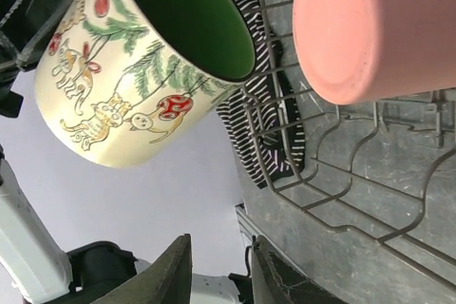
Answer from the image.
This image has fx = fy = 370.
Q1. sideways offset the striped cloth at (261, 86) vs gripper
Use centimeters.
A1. right by 5.3

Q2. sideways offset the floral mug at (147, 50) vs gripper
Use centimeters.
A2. left by 3.6

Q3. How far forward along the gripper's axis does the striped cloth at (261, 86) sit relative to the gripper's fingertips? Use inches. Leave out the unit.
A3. 14.1

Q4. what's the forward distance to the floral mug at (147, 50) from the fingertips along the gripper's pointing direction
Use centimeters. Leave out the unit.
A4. 9.1

